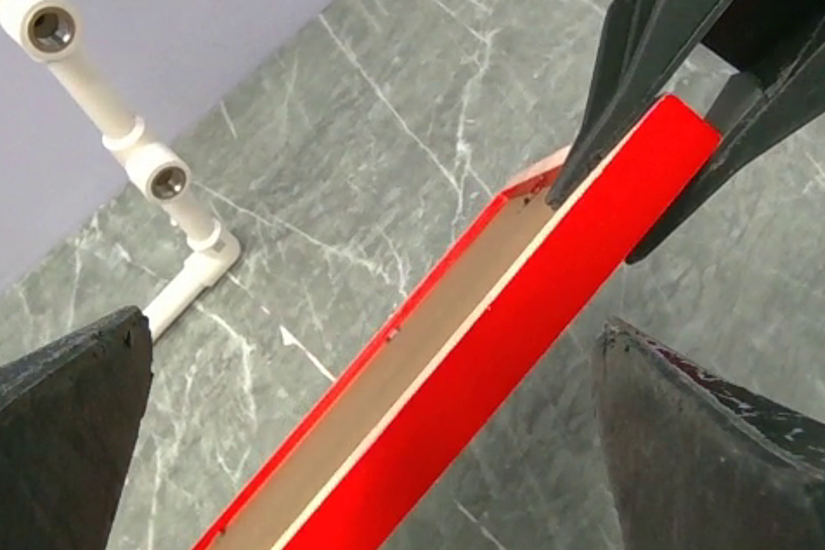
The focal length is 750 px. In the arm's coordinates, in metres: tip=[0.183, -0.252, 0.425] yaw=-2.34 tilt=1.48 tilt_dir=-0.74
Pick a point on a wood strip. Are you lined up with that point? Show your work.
Wood strip: pixel (437, 372)
Going straight down, the gripper lands at: (430, 422)
Gap right in the picture ≈ 0.003 m
Gap up in the picture ≈ 0.011 m
Picture right, in the arm's axes = (cos(yaw), sin(yaw)) = (cos(-2.34), sin(-2.34)) = (-0.696, -0.718)
Picture up, in the arm's axes = (-sin(yaw), cos(yaw)) = (0.718, -0.696)
Move = gap right · picture right + gap up · picture up = 0.003 · (-0.696, -0.718) + 0.011 · (0.718, -0.696) = (0.006, -0.010) m
New position = tip + move = (0.183, -0.252) + (0.006, -0.010) = (0.189, -0.262) m
Distance to move = √(0.006² + (-0.010)²) = 0.012 m
Lined up (within 0.02 m)? 0.012 < 0.02, so yes
